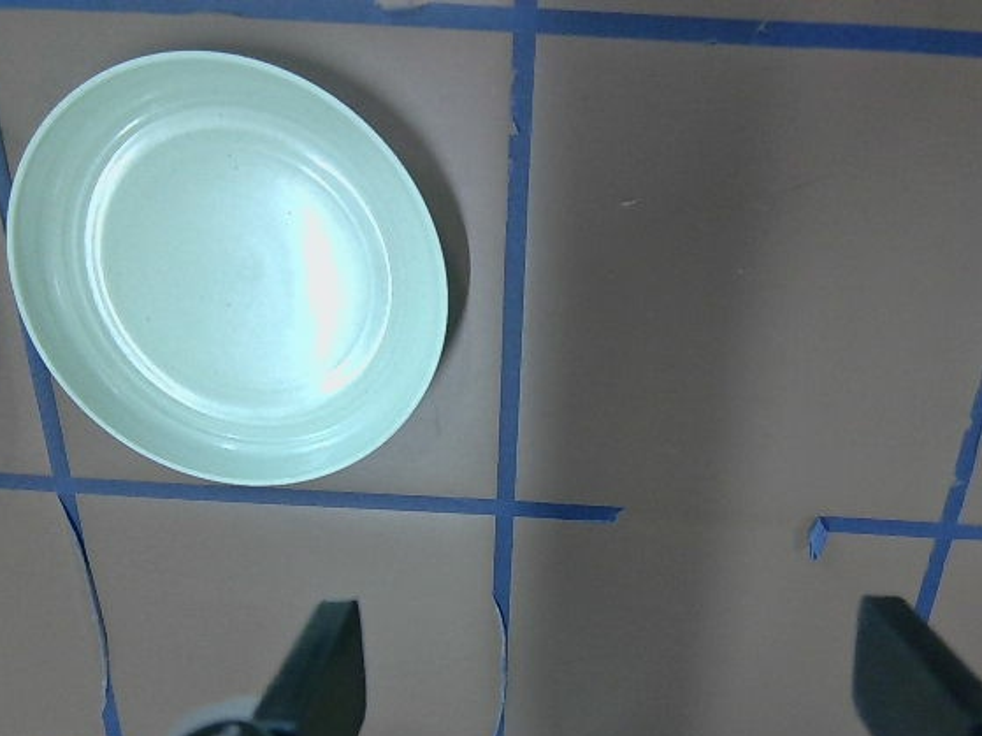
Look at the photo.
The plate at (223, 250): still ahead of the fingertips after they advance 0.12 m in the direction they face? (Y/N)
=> Y.
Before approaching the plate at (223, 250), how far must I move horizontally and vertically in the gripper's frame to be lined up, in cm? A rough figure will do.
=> 17 to the left, then 7 up
